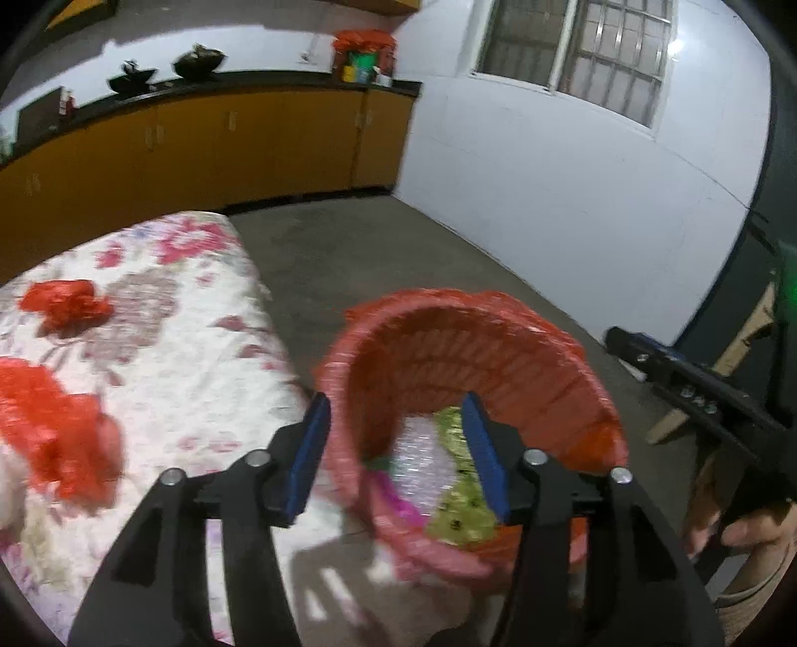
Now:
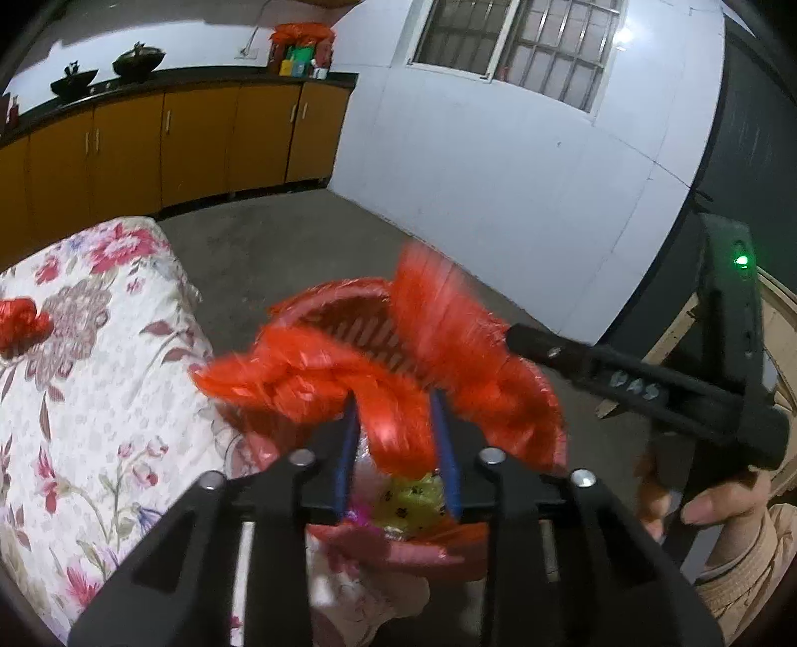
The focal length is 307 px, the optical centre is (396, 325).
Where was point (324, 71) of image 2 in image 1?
[387, 78]
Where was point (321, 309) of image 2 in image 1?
[401, 317]
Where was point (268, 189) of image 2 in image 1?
[332, 193]
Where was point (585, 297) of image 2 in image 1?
[643, 319]
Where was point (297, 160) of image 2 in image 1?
[362, 165]
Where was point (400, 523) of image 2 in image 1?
[453, 535]
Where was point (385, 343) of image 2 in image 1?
[458, 354]
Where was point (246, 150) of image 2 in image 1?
[311, 154]
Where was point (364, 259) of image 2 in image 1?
[428, 267]
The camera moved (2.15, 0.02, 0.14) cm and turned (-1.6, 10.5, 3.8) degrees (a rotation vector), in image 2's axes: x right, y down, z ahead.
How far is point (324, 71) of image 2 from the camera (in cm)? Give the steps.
Match in image 1: (387, 78)
Lens distortion: too large to triangulate
Estimated depth ≈ 146.7 cm
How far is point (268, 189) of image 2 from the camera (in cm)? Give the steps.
Match in image 1: (332, 193)
Lens distortion: too large to triangulate
Estimated depth ≈ 172.9 cm
